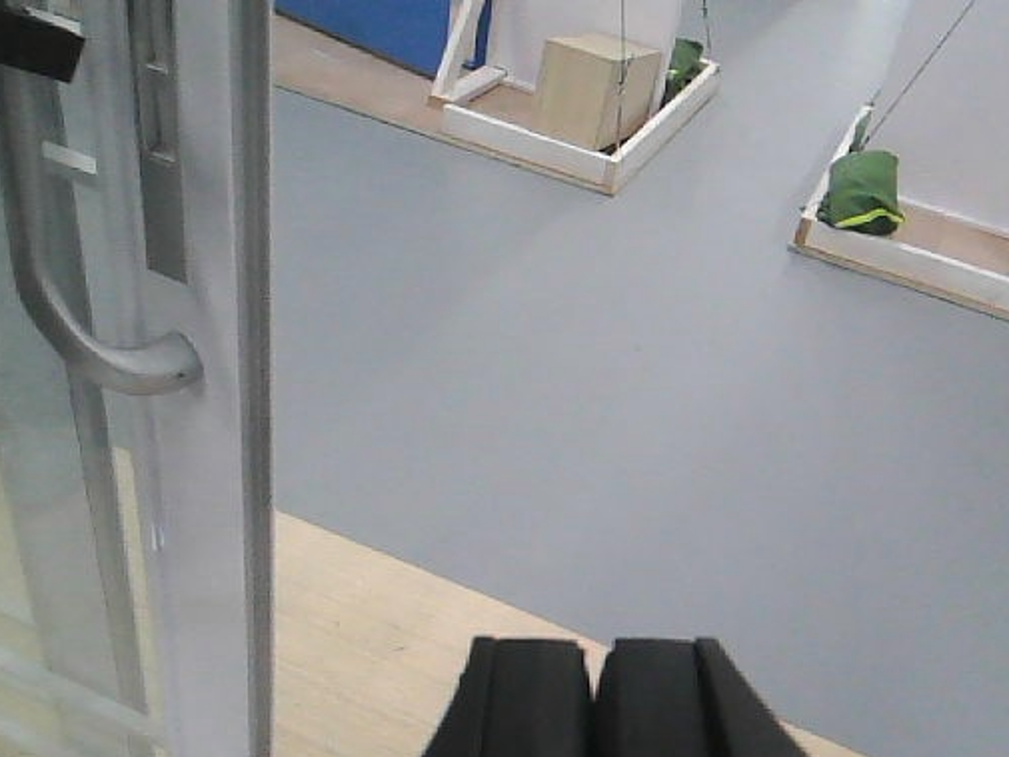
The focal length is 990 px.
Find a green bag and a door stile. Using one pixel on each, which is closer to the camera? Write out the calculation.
Green bag: at (866, 194), depth ≈ 261.4 cm
Door stile: at (222, 502), depth ≈ 60.7 cm
Comparison: 60.7 < 261.4
Closer to the camera: door stile
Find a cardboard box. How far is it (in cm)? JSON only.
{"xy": [600, 90], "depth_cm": 267.3}
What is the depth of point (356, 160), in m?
2.612
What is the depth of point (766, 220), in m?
2.785
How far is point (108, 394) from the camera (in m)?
0.581
